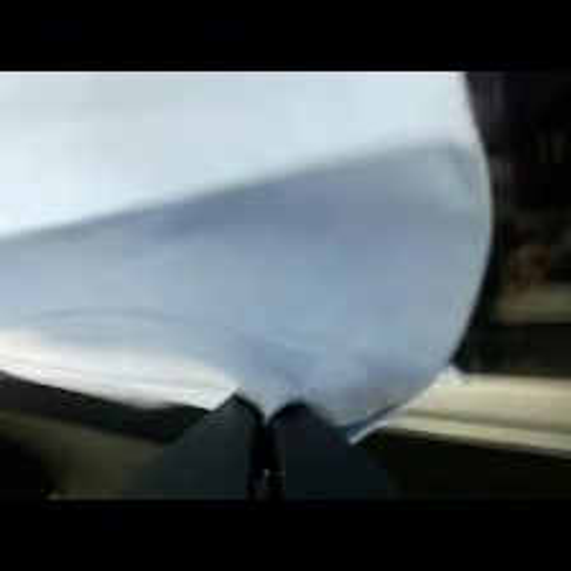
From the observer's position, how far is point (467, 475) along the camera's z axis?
1.042 feet

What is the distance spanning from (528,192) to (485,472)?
0.17 meters

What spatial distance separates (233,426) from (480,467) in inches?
8.88

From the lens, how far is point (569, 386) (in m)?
0.24

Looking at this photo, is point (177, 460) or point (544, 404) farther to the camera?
point (544, 404)

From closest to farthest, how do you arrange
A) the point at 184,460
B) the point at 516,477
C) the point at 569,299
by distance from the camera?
the point at 184,460 → the point at 569,299 → the point at 516,477

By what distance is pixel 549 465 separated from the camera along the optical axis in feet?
0.93

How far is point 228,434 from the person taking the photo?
0.12 m

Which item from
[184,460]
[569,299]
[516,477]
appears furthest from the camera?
[516,477]

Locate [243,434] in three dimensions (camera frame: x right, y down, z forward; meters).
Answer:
(-0.001, 0.026, 0.127)

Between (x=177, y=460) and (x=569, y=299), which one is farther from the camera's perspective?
(x=569, y=299)

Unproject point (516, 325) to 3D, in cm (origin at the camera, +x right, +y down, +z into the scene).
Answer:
(10.6, 0.3, 23.3)

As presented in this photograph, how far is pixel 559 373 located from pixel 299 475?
17.9 centimetres

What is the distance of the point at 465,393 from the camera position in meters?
0.28

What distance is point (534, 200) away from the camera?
192 millimetres

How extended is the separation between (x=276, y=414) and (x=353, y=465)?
1.36 inches

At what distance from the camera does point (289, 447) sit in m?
0.12

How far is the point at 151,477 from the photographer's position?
0.345ft

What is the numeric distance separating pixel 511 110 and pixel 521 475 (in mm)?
197

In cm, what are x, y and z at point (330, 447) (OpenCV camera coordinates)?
(1.7, 2.7, 11.9)

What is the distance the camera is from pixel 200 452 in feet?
0.38

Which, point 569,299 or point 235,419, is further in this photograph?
point 569,299
